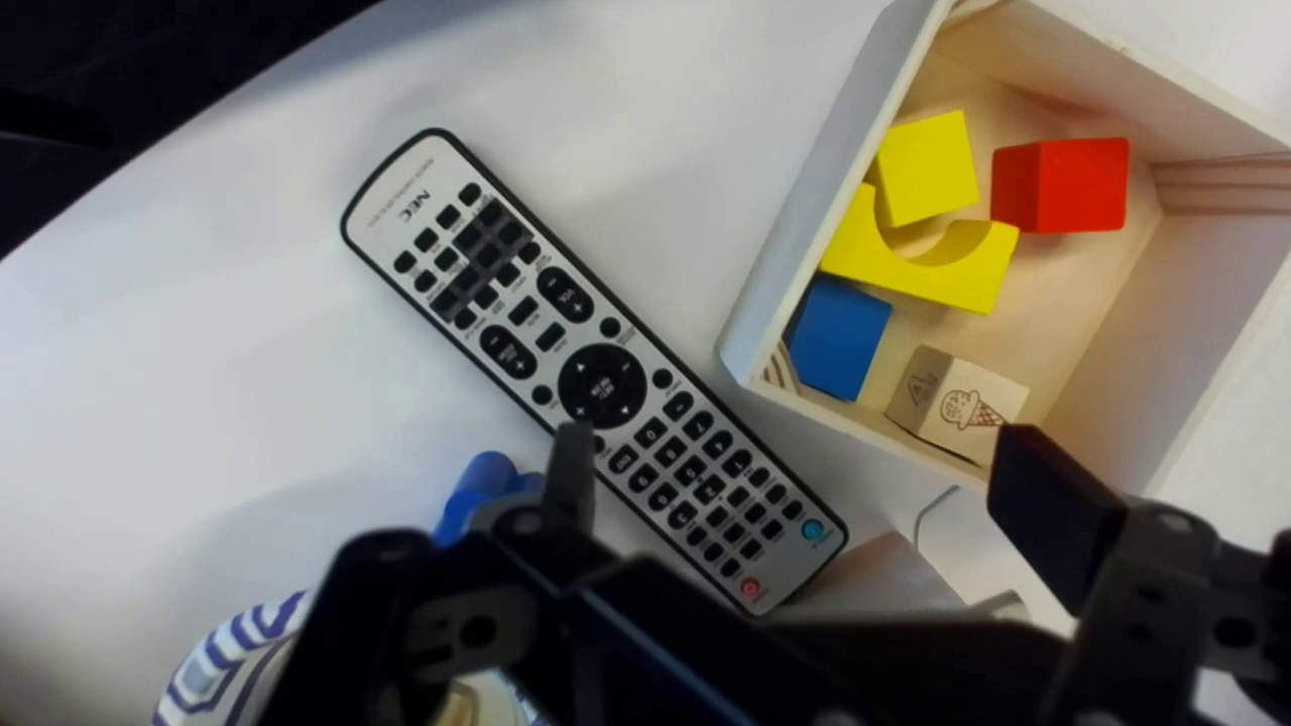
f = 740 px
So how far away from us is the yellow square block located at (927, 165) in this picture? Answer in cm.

approx. 23.3 centimeters

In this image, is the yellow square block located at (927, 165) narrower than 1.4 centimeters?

no

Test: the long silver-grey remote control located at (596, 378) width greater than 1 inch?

yes

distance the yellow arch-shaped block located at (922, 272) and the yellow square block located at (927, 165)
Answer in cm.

approx. 3.4 centimeters

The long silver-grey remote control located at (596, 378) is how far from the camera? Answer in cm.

approx. 24.3 centimeters

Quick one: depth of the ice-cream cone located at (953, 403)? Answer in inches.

approx. 9.8 inches

